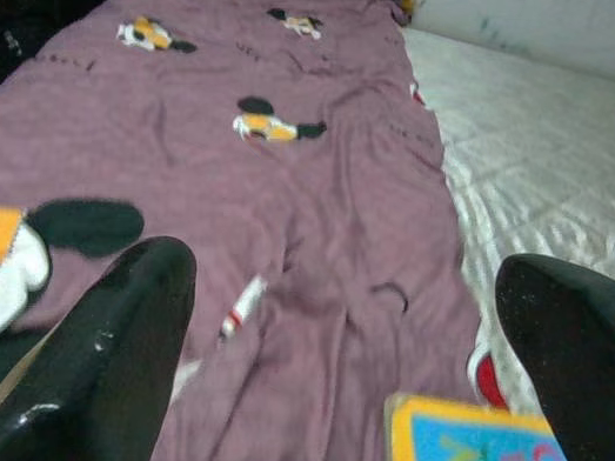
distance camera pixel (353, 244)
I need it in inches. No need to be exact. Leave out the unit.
20
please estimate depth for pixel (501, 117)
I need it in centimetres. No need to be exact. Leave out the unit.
94
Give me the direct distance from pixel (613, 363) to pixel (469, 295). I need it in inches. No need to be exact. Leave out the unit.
17
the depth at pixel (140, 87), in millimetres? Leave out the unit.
689
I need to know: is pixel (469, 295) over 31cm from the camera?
yes
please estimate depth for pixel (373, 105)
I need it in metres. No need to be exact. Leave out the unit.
0.80
